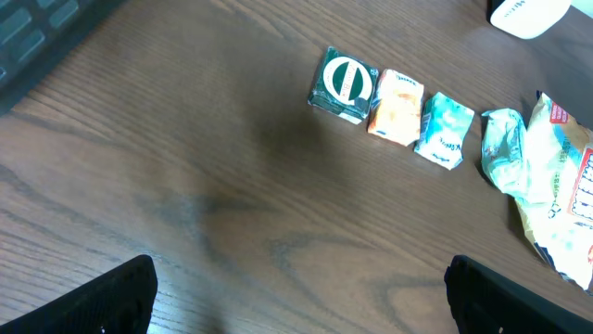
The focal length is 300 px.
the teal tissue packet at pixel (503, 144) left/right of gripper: right
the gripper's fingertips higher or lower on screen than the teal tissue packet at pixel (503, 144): lower
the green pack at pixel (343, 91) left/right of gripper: right
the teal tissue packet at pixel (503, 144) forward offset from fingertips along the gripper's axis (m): 0.26
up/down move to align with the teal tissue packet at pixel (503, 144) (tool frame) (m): 0.06 down
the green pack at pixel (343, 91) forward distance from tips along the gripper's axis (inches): 9
